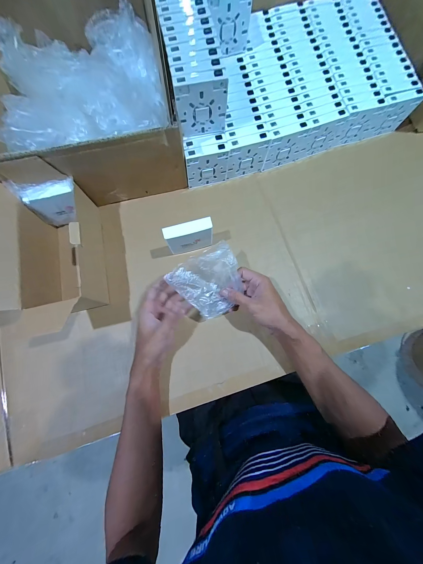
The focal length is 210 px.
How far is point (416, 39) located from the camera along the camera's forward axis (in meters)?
0.465

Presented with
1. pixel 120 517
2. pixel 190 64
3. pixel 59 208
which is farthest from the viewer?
pixel 59 208

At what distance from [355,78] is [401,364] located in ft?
4.489

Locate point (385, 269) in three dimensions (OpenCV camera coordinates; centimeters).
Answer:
(36.2, -2.6, 43.3)

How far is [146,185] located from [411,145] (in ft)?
2.102

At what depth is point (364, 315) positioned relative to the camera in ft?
1.374

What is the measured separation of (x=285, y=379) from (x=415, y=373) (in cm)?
124.9

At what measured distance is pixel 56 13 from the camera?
378mm

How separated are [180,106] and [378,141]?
1.622 ft

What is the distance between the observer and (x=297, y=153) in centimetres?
47.1

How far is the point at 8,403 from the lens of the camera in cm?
36.8

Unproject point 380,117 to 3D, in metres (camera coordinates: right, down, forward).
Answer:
(0.368, -0.357, 0.453)

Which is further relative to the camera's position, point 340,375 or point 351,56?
point 351,56

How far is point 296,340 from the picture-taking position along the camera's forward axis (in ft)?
1.093

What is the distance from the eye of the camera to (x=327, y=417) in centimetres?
34.6

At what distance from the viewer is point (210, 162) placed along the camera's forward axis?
0.412 meters

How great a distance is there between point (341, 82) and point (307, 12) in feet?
0.655

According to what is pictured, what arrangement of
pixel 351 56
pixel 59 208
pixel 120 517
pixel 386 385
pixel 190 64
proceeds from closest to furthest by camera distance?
pixel 120 517 → pixel 190 64 → pixel 59 208 → pixel 351 56 → pixel 386 385

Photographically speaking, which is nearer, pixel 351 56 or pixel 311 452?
pixel 311 452

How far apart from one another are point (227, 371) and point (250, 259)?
0.229 meters

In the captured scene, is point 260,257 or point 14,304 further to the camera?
point 260,257

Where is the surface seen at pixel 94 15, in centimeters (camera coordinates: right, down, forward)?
(-22.0, -49.9, 38.9)

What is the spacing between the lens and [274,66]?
0.438 metres
